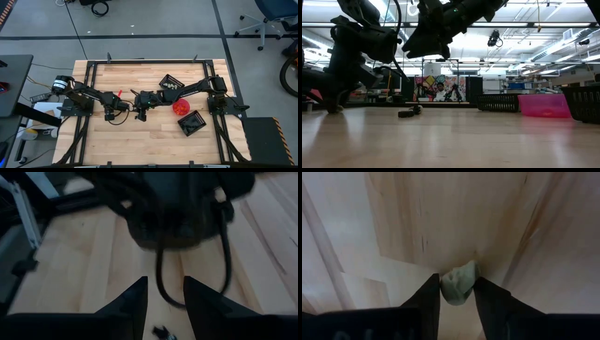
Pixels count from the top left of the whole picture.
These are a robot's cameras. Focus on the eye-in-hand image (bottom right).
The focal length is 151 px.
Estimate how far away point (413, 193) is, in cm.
7.8
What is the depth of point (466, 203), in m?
0.07
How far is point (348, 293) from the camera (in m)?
0.15
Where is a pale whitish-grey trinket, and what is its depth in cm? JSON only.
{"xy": [460, 288], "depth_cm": 9.1}
